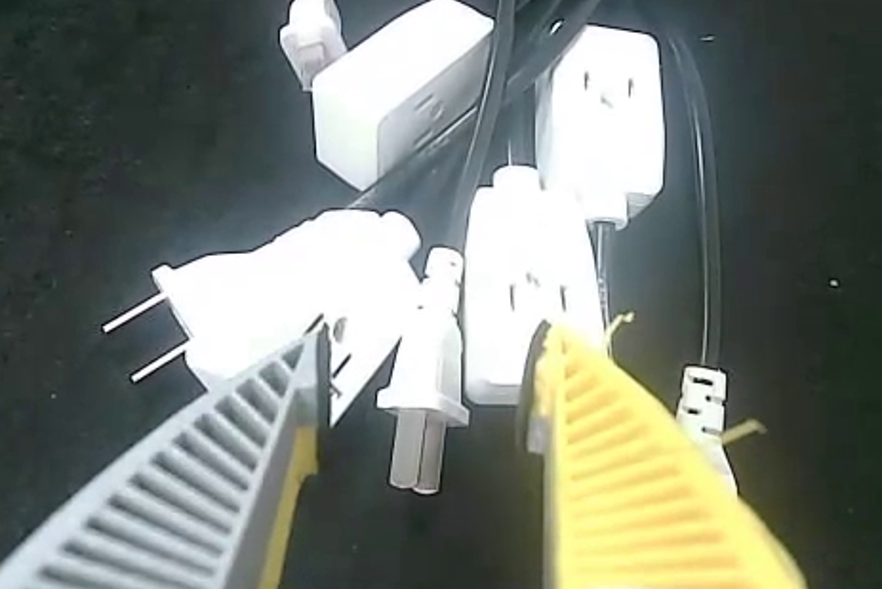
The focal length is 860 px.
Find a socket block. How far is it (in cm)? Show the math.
Position in the image: (517, 275)
Endpoints: (465, 285), (597, 285)
Size in the image = 597 - 465 = 132 px
Real size ≈ 3.1 cm
Distance = focal length * real size / size in the image = 860 * 3.1 / 132 = 20.2 cm
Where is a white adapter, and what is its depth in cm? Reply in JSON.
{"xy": [402, 103], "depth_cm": 20.3}
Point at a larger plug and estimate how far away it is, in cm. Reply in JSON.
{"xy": [267, 307], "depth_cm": 18.9}
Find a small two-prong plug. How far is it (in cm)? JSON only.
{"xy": [421, 406], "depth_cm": 17.9}
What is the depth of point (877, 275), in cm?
24.1
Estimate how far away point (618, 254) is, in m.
0.232
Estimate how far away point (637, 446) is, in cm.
10.6
